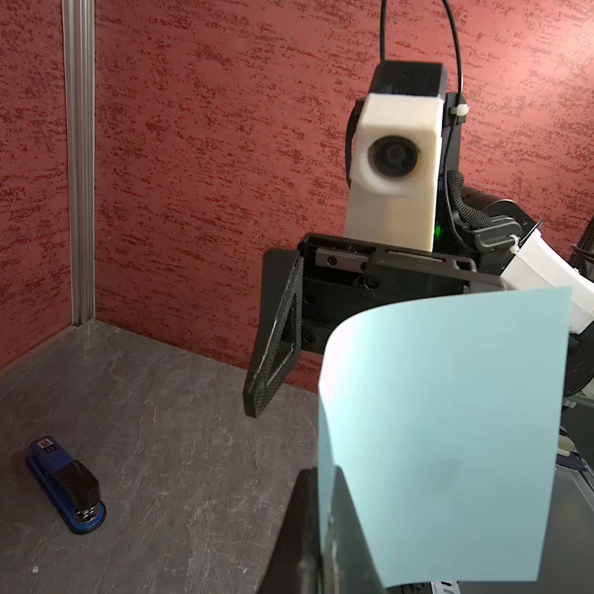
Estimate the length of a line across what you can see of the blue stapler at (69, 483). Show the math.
True span ≈ 15.2 cm
Edges: (39, 438), (98, 527)
Span in pixels = √((98 − 39)² + (527 − 438)²) = 107 px
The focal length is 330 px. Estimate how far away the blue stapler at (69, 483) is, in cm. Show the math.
Depth = focal length × true span ÷ span in pixels = 330 × 15.2 ÷ 107 = 46.9 cm
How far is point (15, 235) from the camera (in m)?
0.598
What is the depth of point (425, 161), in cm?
13.6
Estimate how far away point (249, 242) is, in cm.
72.9
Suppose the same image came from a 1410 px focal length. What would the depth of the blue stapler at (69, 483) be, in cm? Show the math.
Depth = focal length × true span ÷ span in pixels = 1410 × 15.2 ÷ 107 = 200.3 cm
